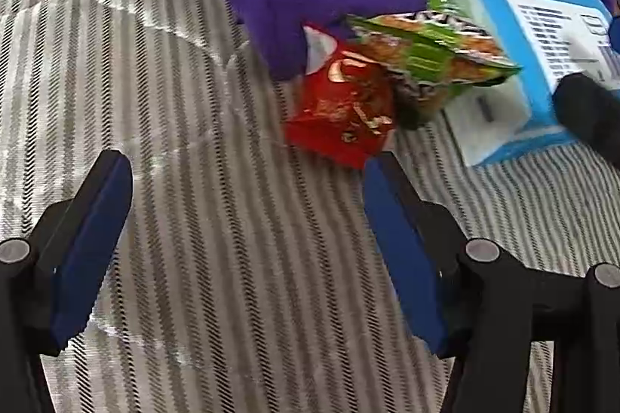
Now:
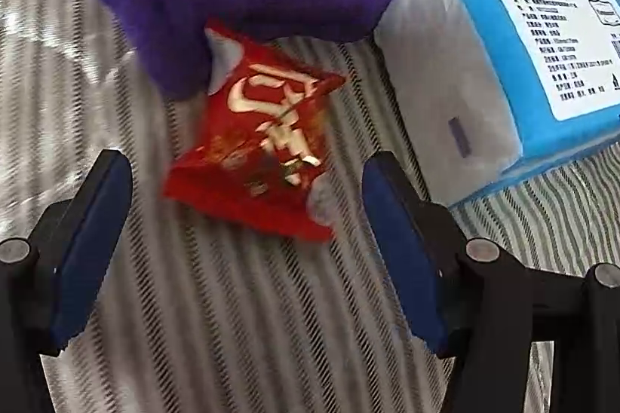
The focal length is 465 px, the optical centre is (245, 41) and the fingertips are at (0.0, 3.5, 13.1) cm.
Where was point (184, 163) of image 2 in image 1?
[299, 118]
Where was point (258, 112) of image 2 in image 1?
[351, 83]
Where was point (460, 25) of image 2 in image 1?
[485, 29]
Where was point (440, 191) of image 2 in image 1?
[470, 150]
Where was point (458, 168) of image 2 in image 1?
[484, 132]
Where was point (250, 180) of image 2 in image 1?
[345, 131]
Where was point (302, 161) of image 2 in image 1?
[379, 120]
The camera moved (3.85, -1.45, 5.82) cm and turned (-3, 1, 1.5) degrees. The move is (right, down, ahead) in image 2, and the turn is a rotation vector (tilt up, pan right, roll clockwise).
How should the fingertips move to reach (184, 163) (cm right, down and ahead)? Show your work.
In image 1: (299, 118)
Lens distortion: small
Without the rotation = (299, 118) rotated by (3, -1, -1.5) degrees = (292, 92)
Shift in x = 292 − 184 = 108 px
Pixels from centre = 292 − 245 = 47 px
Depth = (focal length × move right − pixels from centre × move ahead) ÷ shift = (465 × 3.85 − 47 × 5.82) ÷ 108 = (1790.25 − 273.54) ÷ 108 = 1516.71 ÷ 108 = 14.0 cm
Right of the camera = (x − centre x) × depth ÷ focal length = (184 − 245) × 14.0 ÷ 465 = -1.8 cm
Down from the camera = (y − centre y) × depth ÷ focal length = (163 − 41) × 14.0 ÷ 465 = 3.7 cm
From the fingertips = (right, down, depth) − fingertips = (-1.8, 3.7, 14.0) − (0.0, 3.5, 13.1) = (-1.8, 0.2, 0.9) cm
Between the fingers? maybe
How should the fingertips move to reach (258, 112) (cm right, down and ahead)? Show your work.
In image 1: (351, 83)
Lens distortion: small
Without the rotation = (351, 83) rotated by (3, -1, -1.5) degrees = (343, 56)
Shift in x = 343 − 258 = 85 px
Pixels from centre = 343 − 245 = 98 px
Depth = (focal length × move right − pixels from centre × move ahead) ÷ shift = (465 × 3.85 − 98 × 5.82) ÷ 85 = (1790.25 − 570.36) ÷ 85 = 1219.89 ÷ 85 = 14.4 cm
Right of the camera = (x − centre x) × depth ÷ focal length = (258 − 245) × 14.4 ÷ 465 = 0.4 cm
Down from the camera = (y − centre y) × depth ÷ focal length = (112 − 41) × 14.4 ÷ 465 = 2.2 cm
From the fingertips = (right, down, depth) − fingertips = (0.4, 2.2, 14.4) − (0.0, 3.5, 13.1) = (0.4, -1.3, 1.3) cm
Between the fingers? no
